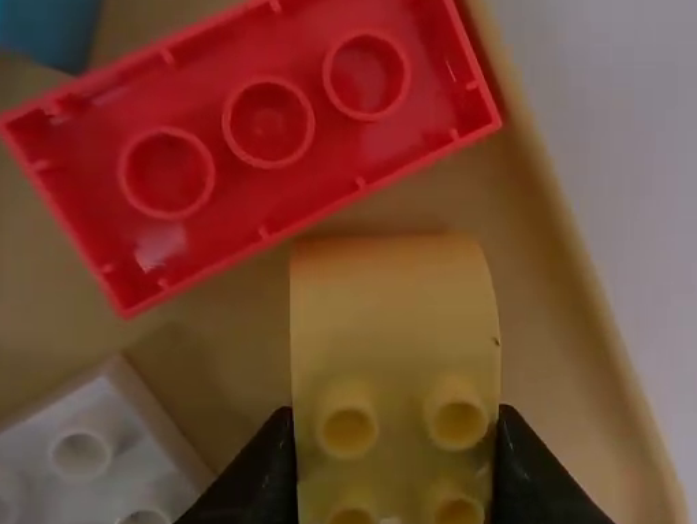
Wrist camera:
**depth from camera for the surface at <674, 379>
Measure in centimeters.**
11.3 centimeters

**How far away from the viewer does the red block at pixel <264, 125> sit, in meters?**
0.082 meters

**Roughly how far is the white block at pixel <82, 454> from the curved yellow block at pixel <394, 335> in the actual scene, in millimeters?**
53 millimeters

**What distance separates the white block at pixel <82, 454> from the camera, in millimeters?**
87 millimeters

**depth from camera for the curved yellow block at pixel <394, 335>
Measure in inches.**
3.2 inches

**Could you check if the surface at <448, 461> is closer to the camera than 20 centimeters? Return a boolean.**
true

